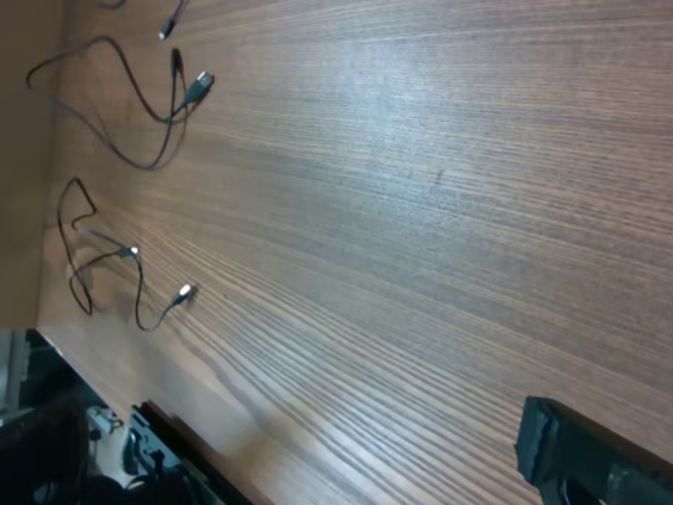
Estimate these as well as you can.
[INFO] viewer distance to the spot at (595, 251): 28 centimeters
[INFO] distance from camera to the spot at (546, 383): 29 centimeters
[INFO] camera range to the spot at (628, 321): 27 centimeters
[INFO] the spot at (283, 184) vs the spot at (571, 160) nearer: the spot at (571, 160)
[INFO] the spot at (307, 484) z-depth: 42 centimeters
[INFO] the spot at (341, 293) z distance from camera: 39 centimeters
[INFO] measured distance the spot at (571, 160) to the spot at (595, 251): 6 centimeters
